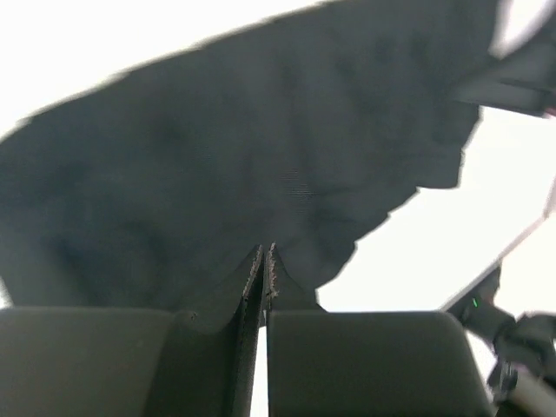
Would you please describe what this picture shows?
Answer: A large dark cloth is spread over a bright white surface, with dark gripper fingers at the bottom and some blurry dark equipment at the right.
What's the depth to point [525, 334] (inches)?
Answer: 18.9
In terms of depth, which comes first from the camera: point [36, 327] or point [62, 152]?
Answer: point [36, 327]
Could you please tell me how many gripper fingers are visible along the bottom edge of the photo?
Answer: There are two gripper fingers along the bottom edge.
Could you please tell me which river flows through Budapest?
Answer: The Danube flows through Budapest.
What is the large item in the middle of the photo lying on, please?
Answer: A white surface.
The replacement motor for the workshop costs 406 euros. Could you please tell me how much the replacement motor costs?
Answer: The replacement motor costs 406 euros.
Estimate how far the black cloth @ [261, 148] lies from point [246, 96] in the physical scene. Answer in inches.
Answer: 1.5
